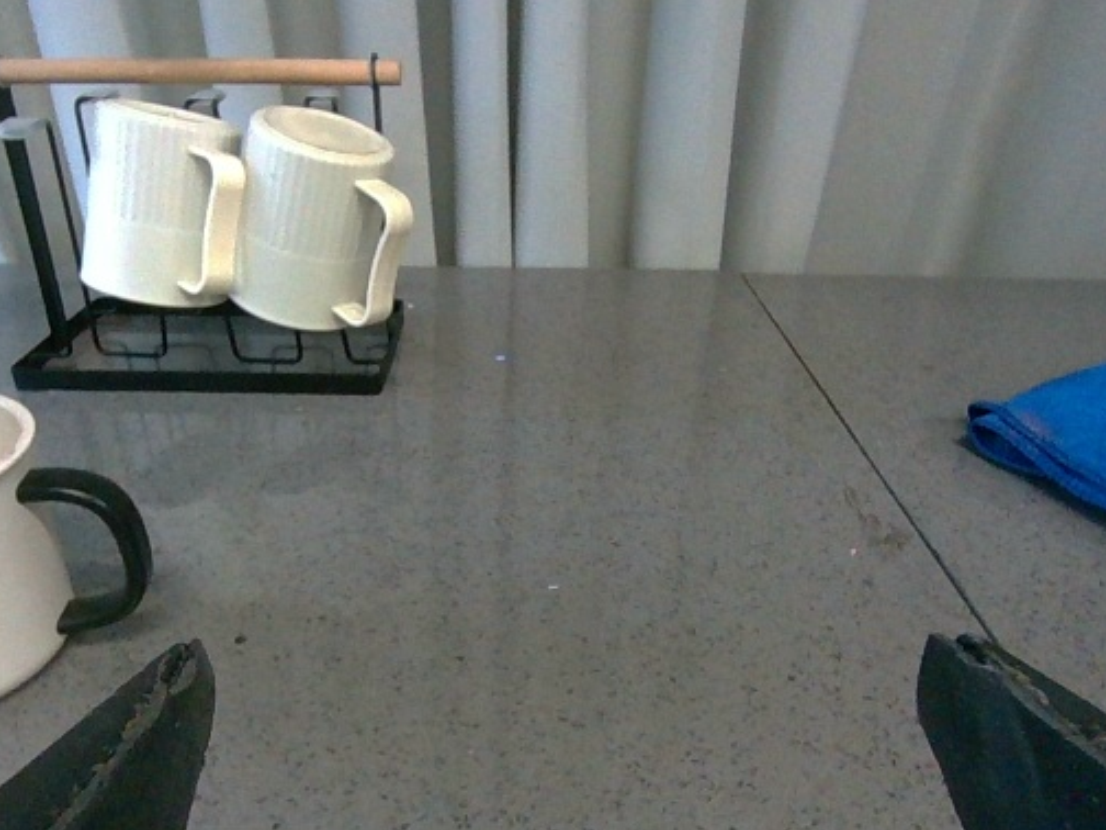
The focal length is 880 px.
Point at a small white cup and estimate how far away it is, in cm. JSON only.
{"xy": [167, 172], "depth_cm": 45.5}
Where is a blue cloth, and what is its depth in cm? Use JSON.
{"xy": [1089, 431], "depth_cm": 43.7}
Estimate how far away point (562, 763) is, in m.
0.287
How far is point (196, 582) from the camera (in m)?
0.370
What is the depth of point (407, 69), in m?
0.678
